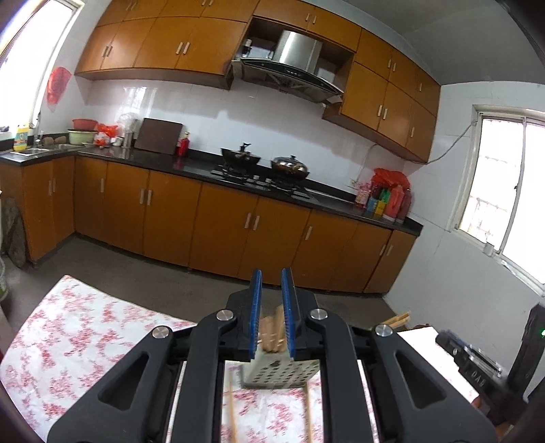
Can you tell me whether the perforated metal holder seen at x=283, y=373 or the surface at x=160, y=97 is closer to the camera? The perforated metal holder seen at x=283, y=373 is closer to the camera.
I want to know how far the surface at x=416, y=203 is from the camera. Give it in feet. Estimated at 5.7 feet.
Give me the range from the camera to the surface at x=173, y=53. Give it in feet. The camera is 3.5 feet from the surface at x=173, y=53.
Estimate the distance that separates the surface at x=160, y=97 and the perforated metal holder seen at x=283, y=373. Give it in feet. Looks like 6.9 feet.
Which of these two is further from the camera: the surface at x=185, y=302, the surface at x=201, y=92? The surface at x=201, y=92 is deeper.
Which one's nearer, the surface at x=172, y=195 or the surface at x=355, y=266? The surface at x=172, y=195 is closer.
Can you measure the surface at x=185, y=302 to the surface at x=355, y=266 in feet? The distance is about 4.4 feet.
For the log: distance between the surface at x=173, y=53 and the surface at x=416, y=203 in feet? Approximately 8.3 feet.
